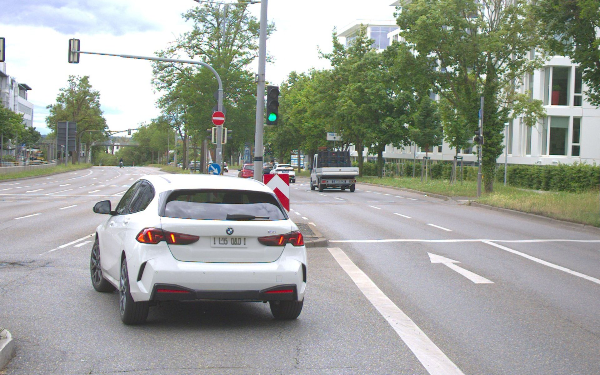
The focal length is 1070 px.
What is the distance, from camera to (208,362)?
29.5 feet

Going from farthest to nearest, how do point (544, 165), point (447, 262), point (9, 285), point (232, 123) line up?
1. point (544, 165)
2. point (232, 123)
3. point (447, 262)
4. point (9, 285)

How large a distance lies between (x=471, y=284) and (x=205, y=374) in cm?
703

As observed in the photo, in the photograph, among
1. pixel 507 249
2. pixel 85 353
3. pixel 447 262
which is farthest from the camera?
pixel 507 249

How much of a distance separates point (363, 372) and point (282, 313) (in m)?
1.91

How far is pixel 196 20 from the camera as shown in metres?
63.3

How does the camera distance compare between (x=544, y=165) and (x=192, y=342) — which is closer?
(x=192, y=342)

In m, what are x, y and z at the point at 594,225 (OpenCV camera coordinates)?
(7.18, 1.01, 25.94)

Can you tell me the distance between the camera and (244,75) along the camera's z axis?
49860 millimetres

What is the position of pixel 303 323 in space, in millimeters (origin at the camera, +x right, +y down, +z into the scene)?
(57, 1326, 10187)

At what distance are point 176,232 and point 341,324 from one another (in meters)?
2.21

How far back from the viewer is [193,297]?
31.2 feet

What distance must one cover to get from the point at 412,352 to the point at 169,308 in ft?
7.15

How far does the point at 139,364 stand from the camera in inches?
345

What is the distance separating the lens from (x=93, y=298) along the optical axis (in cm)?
1275

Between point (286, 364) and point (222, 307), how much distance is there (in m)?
1.09

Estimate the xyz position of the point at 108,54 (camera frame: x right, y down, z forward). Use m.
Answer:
(-7.63, -5.16, 43.05)

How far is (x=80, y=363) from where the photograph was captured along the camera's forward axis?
29.1 ft

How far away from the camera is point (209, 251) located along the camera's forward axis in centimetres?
962

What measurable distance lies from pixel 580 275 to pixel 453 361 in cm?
733

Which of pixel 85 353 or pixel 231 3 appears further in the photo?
pixel 231 3

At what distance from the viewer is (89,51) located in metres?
43.2

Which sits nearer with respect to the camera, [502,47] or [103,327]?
[103,327]
